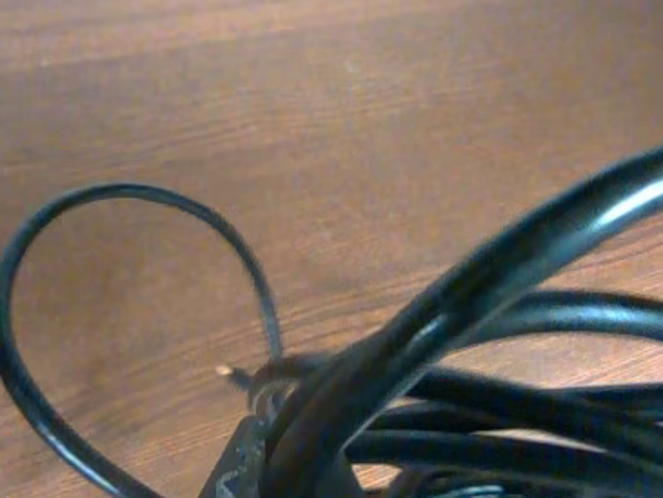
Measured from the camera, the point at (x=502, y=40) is 21.6 in away.
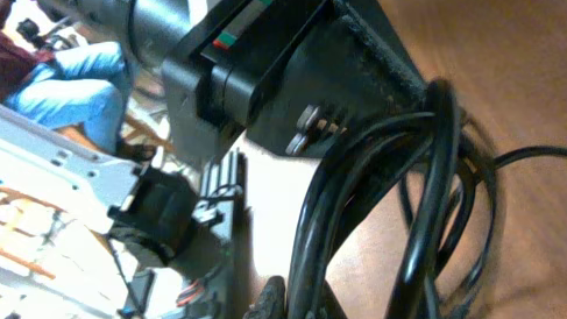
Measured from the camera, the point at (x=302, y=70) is 4.9 in away.
